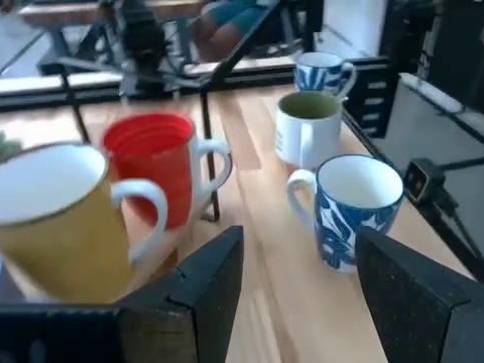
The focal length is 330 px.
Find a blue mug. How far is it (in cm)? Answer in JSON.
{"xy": [320, 67], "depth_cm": 55.3}
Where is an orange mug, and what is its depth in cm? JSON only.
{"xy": [152, 144], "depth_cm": 33.9}
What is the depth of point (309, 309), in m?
0.33
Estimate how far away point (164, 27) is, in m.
0.63
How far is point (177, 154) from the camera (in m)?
0.29
